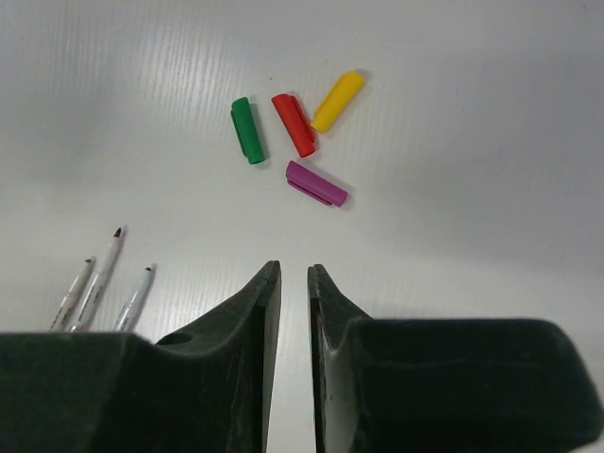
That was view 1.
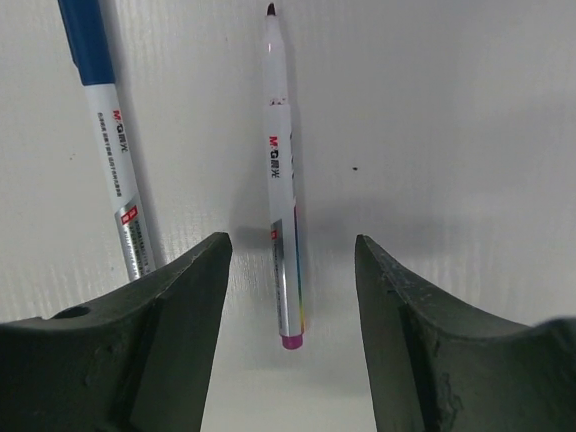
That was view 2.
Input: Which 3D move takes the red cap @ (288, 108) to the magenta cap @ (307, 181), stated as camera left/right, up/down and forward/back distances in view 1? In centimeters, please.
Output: Right 1.2 cm, down 4.6 cm, forward 0.1 cm.
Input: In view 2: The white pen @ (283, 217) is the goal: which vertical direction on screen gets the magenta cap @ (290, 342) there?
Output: Up.
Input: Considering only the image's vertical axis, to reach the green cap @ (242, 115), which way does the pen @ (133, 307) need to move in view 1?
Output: Up.
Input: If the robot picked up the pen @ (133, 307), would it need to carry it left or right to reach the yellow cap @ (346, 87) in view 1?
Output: Right.
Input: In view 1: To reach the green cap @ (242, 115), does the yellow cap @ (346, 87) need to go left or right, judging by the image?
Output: Left.
